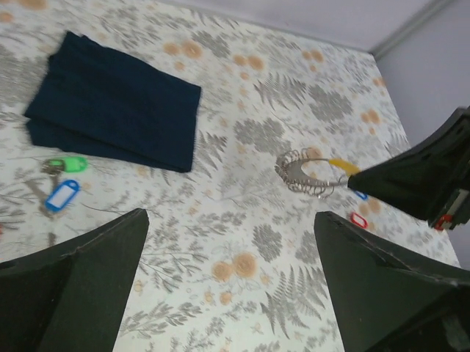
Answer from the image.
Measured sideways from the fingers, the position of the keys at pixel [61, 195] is 9 inches to the left.
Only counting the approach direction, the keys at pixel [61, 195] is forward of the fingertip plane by 5 inches.
